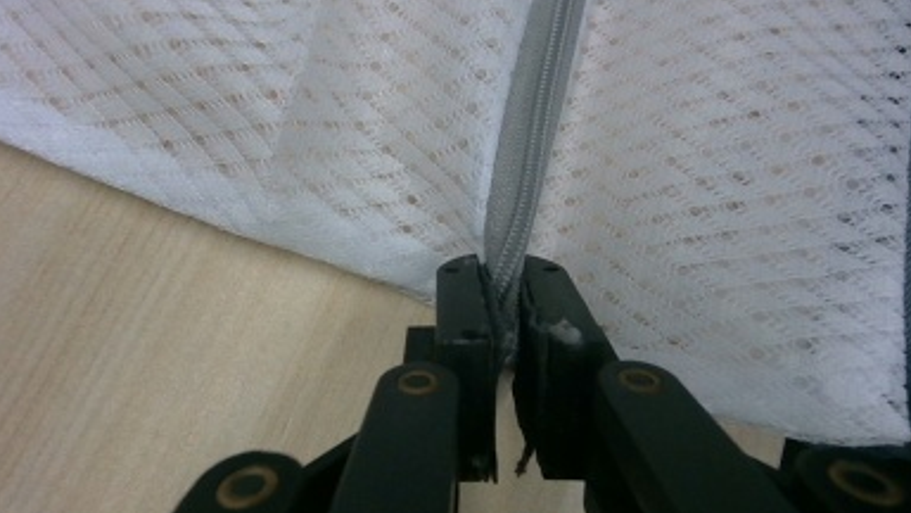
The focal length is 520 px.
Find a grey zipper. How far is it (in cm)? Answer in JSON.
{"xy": [537, 91], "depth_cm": 11.7}
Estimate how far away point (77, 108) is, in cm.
12.0
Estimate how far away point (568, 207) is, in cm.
11.7
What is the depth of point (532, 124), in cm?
11.5
